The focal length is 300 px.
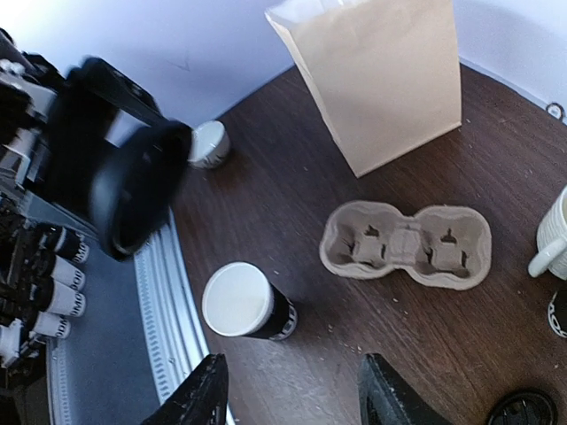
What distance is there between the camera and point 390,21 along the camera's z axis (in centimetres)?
28.4

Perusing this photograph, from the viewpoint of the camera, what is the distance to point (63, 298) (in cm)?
55.3

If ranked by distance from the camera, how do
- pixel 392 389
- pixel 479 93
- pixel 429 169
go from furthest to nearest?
pixel 479 93 > pixel 429 169 > pixel 392 389

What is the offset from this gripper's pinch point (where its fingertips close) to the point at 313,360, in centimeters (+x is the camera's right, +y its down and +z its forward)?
(3.1, 13.9, 26.2)

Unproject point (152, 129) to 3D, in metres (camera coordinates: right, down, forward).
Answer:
(-0.065, -0.039, 0.131)

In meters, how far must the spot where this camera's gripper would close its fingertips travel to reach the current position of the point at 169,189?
0.118

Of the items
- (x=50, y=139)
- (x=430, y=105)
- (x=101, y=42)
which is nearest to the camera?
(x=50, y=139)

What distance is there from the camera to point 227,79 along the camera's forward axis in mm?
773

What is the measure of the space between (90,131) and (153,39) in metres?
0.603

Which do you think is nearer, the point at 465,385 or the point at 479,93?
the point at 465,385

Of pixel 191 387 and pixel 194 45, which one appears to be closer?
pixel 191 387

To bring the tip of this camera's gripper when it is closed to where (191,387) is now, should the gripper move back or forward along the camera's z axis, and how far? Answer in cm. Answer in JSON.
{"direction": "back", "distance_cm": 2.2}

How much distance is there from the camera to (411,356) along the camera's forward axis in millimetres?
307

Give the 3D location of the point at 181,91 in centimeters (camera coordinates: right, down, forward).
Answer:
(-29.1, -32.3, 74.1)

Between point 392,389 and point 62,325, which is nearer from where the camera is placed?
point 392,389

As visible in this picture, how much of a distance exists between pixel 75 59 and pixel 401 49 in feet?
2.390

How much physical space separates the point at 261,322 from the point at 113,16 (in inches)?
28.96

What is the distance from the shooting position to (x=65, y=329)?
585 mm

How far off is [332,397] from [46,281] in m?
0.661

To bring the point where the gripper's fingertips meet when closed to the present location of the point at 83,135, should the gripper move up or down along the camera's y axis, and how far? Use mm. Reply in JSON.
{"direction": "up", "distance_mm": 108}

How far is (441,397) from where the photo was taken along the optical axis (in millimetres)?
264

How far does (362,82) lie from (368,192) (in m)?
0.174

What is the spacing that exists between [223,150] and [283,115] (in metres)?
0.156

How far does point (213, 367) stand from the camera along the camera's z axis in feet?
0.277

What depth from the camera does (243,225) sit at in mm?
529

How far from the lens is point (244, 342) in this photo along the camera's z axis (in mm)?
407

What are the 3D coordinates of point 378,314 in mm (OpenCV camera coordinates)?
(114, 131, 352)
